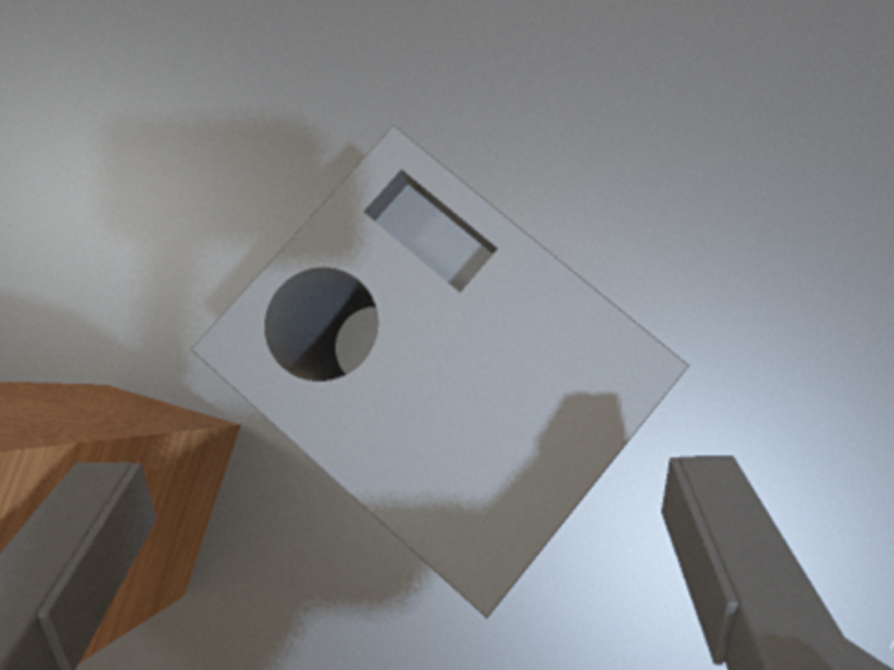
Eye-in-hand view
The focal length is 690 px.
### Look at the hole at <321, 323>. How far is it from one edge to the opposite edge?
2.7 cm

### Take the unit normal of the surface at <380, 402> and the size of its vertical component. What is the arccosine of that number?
0°

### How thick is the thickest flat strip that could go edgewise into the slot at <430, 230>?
1.4 cm

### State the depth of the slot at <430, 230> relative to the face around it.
1.3 cm

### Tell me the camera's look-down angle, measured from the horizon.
84°

